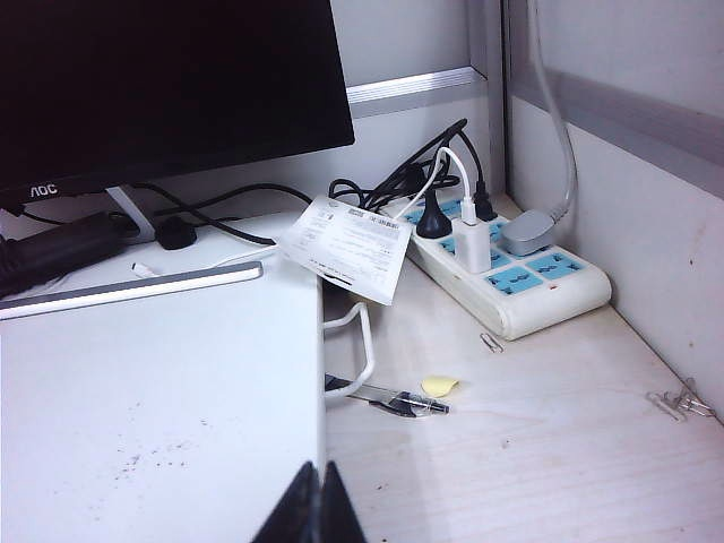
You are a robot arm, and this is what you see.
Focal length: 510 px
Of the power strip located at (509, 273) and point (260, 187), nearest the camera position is the power strip located at (509, 273).
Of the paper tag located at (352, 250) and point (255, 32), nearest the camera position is point (255, 32).
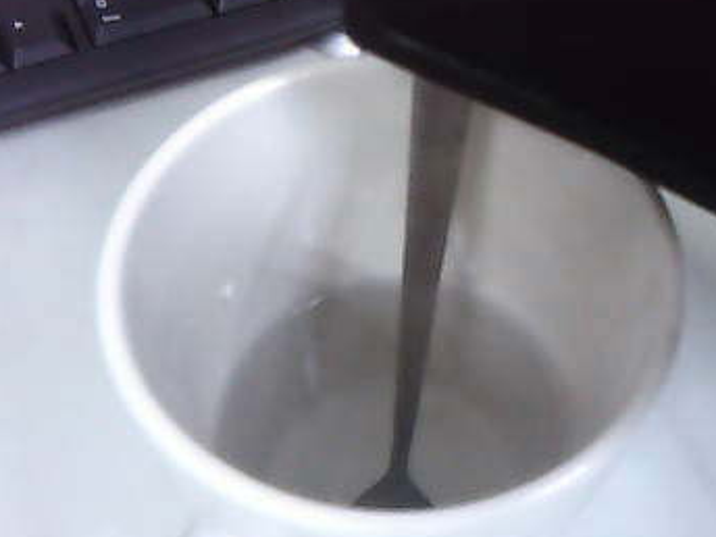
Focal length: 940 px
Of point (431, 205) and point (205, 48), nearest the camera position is point (431, 205).
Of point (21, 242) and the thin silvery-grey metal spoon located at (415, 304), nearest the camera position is the thin silvery-grey metal spoon located at (415, 304).
